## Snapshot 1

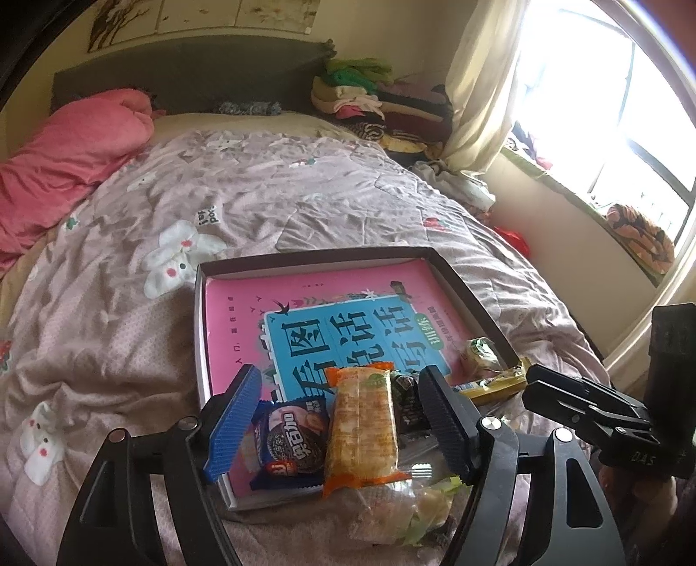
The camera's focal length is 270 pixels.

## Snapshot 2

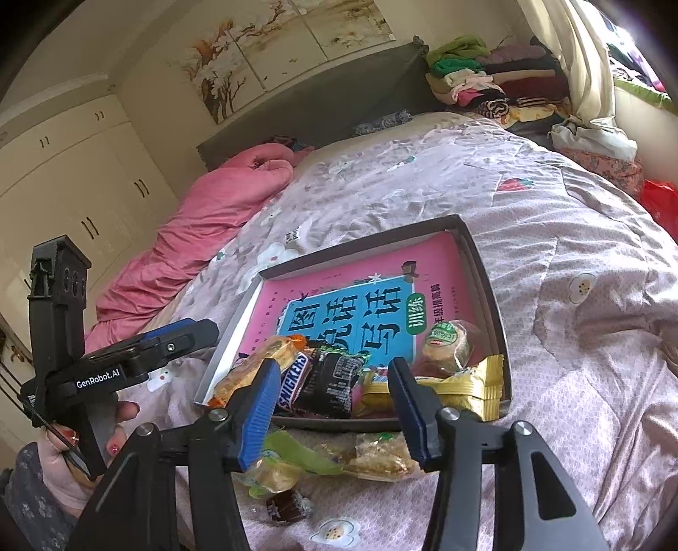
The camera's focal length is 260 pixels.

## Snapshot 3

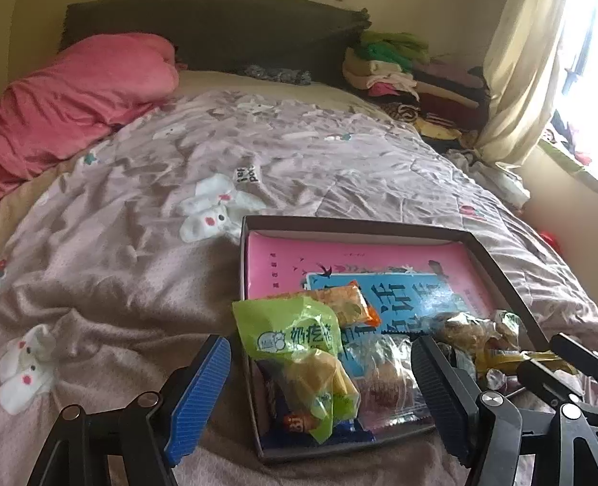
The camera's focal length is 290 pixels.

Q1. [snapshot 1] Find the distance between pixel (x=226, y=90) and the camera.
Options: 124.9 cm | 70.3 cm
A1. 124.9 cm

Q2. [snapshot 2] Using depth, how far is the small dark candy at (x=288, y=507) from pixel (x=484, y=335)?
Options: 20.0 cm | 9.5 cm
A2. 20.0 cm

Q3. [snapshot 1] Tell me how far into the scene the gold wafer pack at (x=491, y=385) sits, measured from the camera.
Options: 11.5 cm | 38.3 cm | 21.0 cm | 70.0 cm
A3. 21.0 cm

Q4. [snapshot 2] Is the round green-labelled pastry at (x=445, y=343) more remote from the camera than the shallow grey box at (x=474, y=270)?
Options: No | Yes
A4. No

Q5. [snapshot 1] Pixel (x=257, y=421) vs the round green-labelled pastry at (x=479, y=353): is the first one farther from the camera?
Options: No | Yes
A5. No

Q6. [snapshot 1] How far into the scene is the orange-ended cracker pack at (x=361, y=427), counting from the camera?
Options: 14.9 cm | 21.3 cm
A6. 14.9 cm

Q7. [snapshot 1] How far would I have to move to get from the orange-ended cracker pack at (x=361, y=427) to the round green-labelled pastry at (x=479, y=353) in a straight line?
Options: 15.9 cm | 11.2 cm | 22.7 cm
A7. 15.9 cm

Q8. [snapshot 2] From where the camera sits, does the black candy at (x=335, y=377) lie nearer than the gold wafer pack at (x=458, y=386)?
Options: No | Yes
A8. No

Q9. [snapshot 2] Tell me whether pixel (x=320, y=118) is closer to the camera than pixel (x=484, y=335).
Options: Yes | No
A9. No

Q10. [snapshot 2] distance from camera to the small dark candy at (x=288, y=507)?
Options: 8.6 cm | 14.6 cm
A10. 14.6 cm

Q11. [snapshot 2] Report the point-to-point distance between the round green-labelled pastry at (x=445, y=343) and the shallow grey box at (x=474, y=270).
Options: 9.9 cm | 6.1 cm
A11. 9.9 cm

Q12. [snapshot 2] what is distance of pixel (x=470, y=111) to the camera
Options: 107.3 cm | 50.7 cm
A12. 107.3 cm

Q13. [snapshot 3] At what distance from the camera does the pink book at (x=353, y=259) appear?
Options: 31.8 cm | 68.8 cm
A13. 31.8 cm

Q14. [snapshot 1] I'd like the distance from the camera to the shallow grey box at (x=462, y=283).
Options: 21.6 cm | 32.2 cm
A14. 32.2 cm

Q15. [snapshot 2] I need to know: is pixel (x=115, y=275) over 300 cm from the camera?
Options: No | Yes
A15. No

